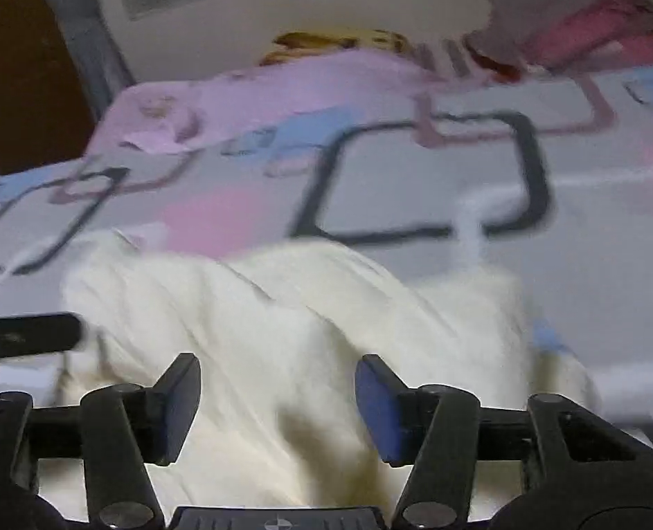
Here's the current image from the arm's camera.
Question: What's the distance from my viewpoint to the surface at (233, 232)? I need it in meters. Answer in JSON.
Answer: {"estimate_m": 0.496}

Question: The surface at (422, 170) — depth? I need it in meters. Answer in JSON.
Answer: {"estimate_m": 0.518}

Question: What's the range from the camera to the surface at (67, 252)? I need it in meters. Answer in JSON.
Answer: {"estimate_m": 0.527}

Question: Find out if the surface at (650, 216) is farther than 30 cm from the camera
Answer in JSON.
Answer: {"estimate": true}

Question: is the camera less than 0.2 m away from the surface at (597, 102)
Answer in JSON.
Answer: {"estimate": false}

